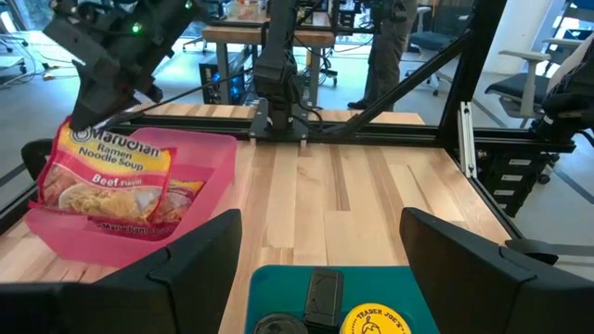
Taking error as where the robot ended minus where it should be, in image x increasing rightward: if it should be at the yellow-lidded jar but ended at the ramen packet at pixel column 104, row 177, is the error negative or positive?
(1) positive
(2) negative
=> 2
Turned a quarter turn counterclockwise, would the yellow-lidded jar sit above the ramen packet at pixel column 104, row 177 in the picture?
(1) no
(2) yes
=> 2
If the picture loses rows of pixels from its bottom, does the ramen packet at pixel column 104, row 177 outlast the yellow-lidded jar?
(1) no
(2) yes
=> 2
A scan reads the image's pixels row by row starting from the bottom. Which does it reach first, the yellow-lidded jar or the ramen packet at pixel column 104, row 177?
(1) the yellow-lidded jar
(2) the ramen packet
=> 1
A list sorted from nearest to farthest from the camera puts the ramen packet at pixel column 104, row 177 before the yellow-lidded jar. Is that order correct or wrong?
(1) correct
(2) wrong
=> 2
